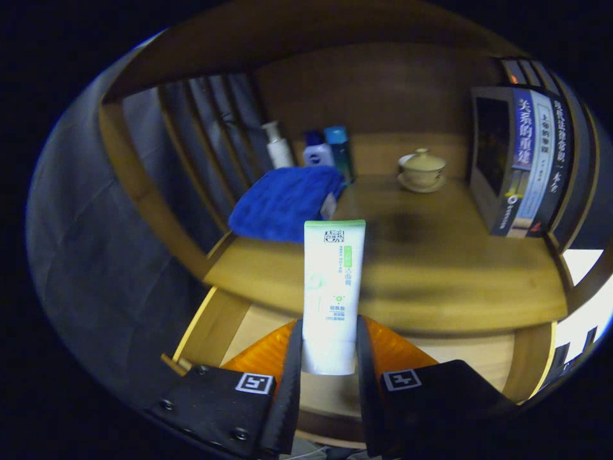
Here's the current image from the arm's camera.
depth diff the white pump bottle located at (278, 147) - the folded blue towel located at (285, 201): 98 millimetres
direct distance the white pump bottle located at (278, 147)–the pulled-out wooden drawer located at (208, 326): 431 millimetres
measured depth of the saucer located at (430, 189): 331 millimetres
